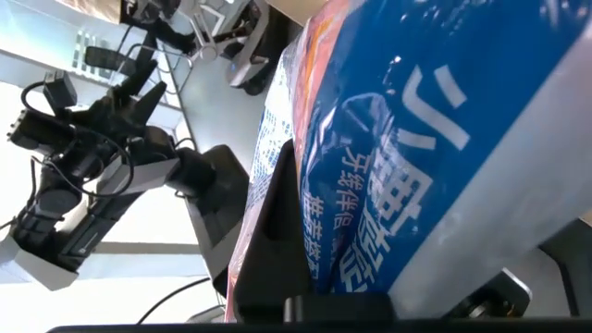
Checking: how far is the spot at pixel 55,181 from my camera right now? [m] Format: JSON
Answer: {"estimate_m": 0.43}
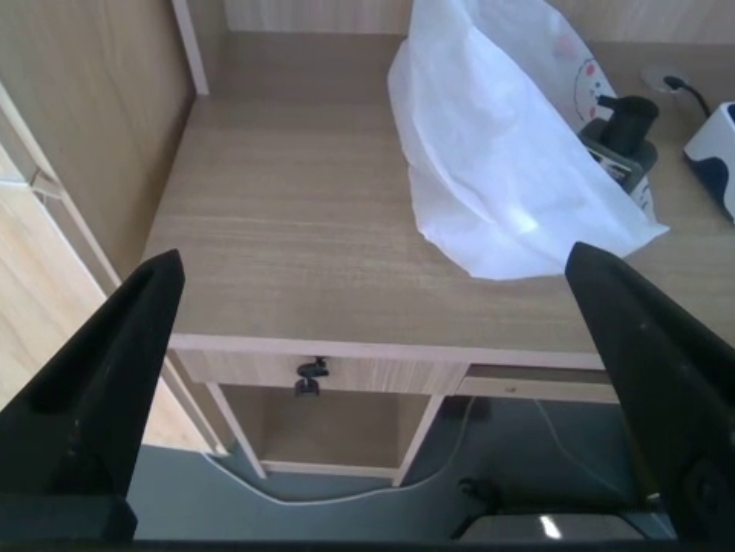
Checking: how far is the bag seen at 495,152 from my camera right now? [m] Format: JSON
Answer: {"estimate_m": 0.43}
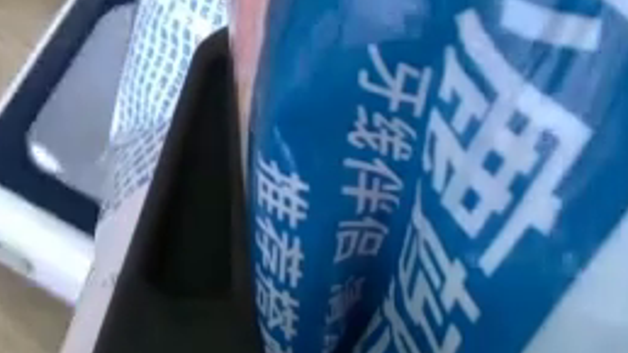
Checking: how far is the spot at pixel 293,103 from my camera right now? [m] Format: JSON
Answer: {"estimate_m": 0.06}
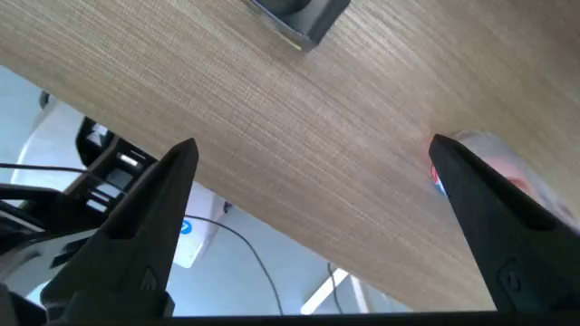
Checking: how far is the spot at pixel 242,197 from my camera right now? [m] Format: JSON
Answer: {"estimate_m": 0.27}
